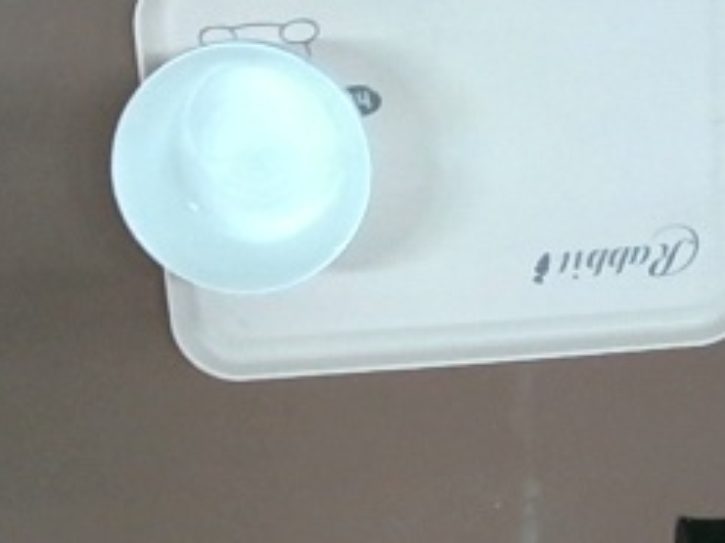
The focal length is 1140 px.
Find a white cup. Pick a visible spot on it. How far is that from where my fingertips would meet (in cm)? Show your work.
Where the fingertips would meet: at (342, 542), depth ~ 16.4 cm
White cup: at (239, 151), depth ~ 56.5 cm
Ahead = object depth - fingertip depth = 56.5 - 16.4 = 40.1 cm
Right of the fingertips ~ -7.6 cm
Down from the fingertips ~ -4.3 cm
Total distance = sqrt(ahead**2 + right**2 + down**2) = sqrt(40.1**2 + (-7.6)**2 + (-4.3)**2) = 41.0 cm
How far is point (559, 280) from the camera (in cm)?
59.4
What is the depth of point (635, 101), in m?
0.58
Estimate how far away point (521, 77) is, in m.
0.57
